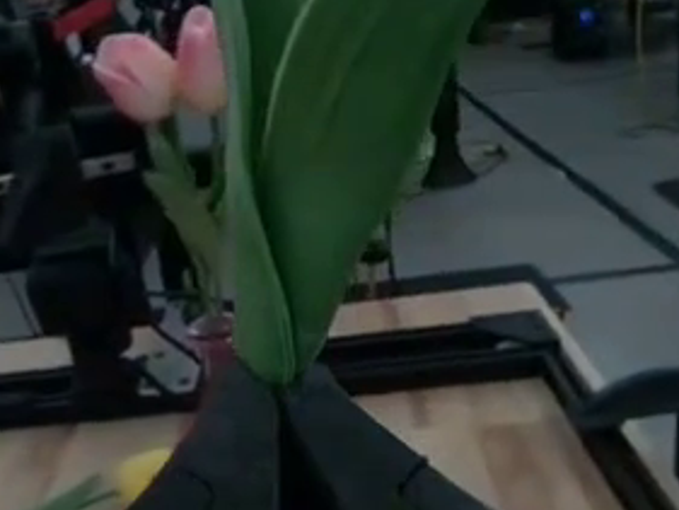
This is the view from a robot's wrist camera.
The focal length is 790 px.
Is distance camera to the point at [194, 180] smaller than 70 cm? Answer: Yes
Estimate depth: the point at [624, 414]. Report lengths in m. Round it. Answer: I'd estimate 0.55 m.
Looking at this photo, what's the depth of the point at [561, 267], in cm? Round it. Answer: Somewhere near 293 cm.
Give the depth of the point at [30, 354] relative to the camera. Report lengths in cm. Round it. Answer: It's 77 cm away.
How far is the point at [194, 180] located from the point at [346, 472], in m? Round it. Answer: About 0.35 m apart.
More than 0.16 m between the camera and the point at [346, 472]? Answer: No
